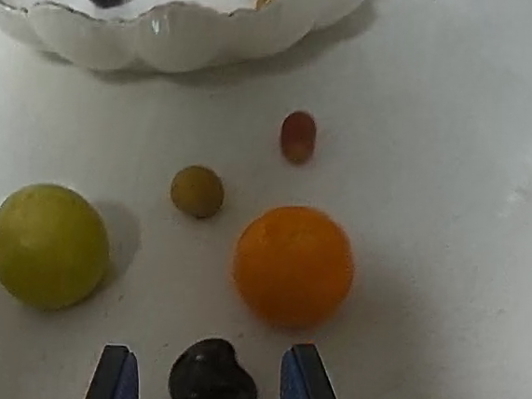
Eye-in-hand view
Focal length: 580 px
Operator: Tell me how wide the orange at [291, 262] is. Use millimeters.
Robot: 43 mm
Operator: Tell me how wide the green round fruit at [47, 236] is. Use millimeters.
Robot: 49 mm
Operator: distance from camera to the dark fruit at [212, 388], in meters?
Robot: 0.178 m
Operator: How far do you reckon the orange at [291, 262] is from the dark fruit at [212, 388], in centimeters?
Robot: 5.1 cm
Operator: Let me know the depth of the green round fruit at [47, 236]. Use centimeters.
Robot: 20.5 cm
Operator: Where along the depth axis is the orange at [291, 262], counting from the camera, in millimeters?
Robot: 198 mm
